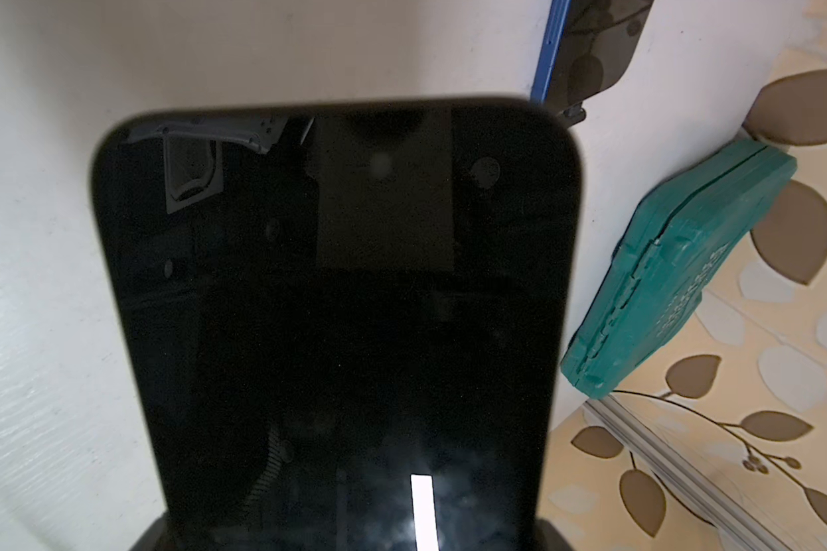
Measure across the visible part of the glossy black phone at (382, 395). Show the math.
True size ≈ 7.2 cm
Edge pixels: (140, 395), (551, 395)
Size in the image = 551 - 140 = 411 px
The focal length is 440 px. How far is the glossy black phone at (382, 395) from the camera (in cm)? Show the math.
Depth = focal length × true size / size in the image = 440 × 7.2 / 411 = 7.7 cm
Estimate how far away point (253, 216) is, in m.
0.070
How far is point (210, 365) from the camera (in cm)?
7.7
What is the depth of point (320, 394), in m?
0.078
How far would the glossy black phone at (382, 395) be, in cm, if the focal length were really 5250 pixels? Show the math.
Depth = focal length × true size / size in the image = 5250 × 7.2 / 411 = 92.0 cm
